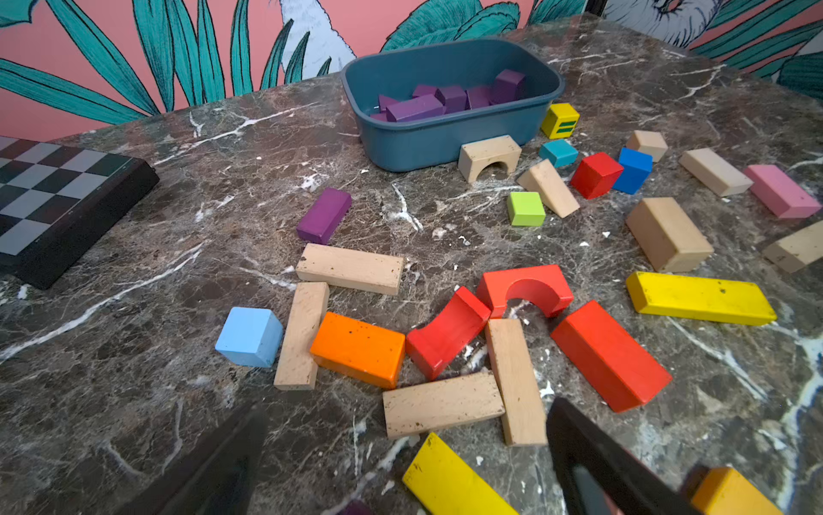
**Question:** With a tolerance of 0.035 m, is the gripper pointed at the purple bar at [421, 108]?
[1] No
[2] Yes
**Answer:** 1

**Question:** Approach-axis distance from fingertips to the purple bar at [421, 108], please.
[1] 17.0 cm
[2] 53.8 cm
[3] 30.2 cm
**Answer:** 3

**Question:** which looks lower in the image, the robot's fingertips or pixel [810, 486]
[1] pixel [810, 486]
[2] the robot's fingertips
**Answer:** 1

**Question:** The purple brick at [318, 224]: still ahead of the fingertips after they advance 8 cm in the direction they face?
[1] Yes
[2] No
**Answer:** 1

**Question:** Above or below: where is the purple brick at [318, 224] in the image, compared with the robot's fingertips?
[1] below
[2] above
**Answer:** 2

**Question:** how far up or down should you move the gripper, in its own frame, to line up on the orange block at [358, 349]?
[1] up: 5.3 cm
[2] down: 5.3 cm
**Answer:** 2

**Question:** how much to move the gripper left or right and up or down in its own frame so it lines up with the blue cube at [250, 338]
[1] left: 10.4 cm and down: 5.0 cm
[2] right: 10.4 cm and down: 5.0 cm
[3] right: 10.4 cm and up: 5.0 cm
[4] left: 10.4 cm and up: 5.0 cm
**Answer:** 1

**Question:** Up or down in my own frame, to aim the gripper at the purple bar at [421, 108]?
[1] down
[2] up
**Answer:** 2

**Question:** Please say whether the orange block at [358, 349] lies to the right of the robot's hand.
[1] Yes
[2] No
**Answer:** 2

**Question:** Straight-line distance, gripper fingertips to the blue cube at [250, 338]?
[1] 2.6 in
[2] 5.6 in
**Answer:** 2

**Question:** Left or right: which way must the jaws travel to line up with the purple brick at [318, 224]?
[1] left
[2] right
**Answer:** 1

